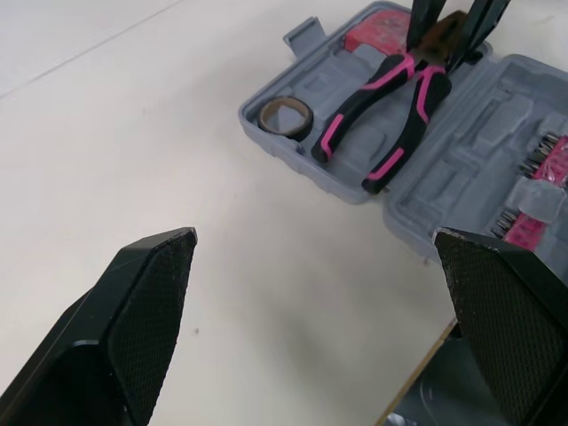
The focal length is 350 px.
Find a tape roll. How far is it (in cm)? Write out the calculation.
Position in the image: (300, 130)
Endpoints: (261, 109), (312, 124)
Size in pixels = √((312 − 261)² + (124 − 109)²) = 53 px
Physical size ≈ 4.2 cm
Depth = focal length × physical size / size in pixels = 350 × 4.2 / 53 = 27.7 cm
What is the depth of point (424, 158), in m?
0.23
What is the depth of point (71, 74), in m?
0.33
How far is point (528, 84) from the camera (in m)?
0.28
